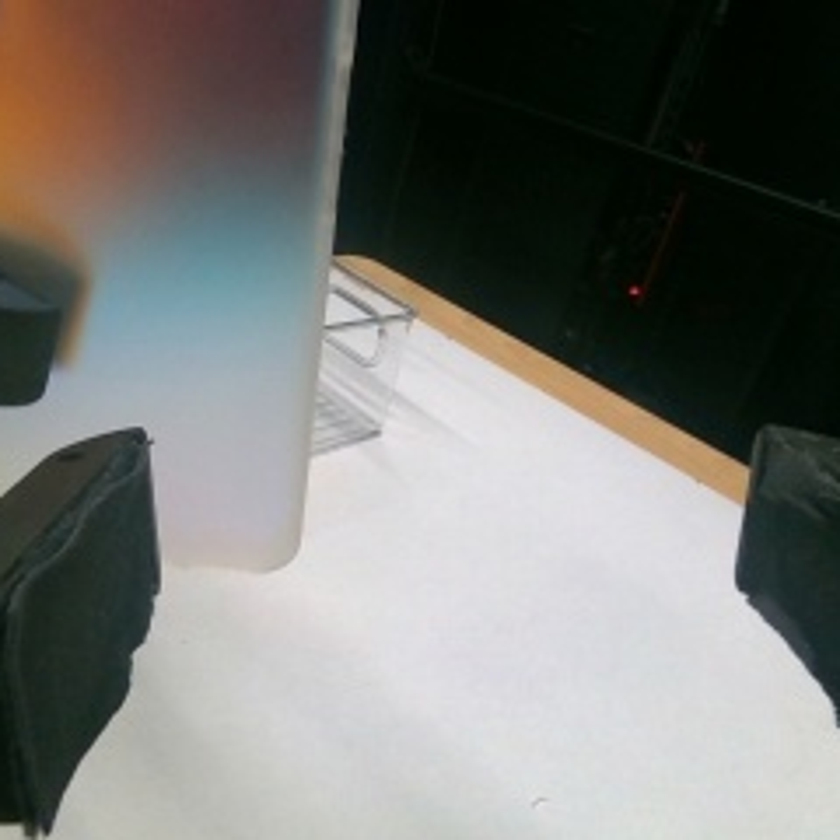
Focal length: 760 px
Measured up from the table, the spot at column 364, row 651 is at 0 mm.
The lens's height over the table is 215 mm.
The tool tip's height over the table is 155 mm.
